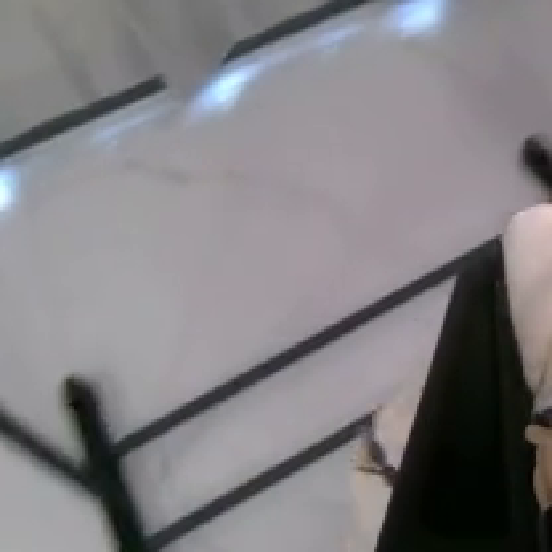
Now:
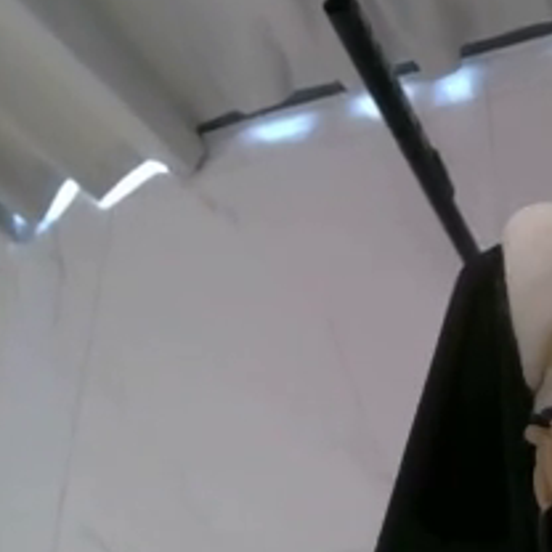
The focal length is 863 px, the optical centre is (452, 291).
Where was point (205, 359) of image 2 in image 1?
out of view
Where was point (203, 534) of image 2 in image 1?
out of view
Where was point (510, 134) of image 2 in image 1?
[60, 238]
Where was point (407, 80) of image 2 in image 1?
out of view
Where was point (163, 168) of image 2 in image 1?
out of view
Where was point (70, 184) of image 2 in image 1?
out of view
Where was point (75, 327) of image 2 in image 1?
out of view
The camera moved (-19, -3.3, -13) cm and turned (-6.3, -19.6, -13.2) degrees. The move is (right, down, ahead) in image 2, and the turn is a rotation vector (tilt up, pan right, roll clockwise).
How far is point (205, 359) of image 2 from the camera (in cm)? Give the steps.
Same point in image 1: out of view, so can't triangulate
Depth: about 149.8 cm
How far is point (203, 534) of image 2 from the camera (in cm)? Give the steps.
Same point in image 1: out of view, so can't triangulate
Depth: about 133.4 cm
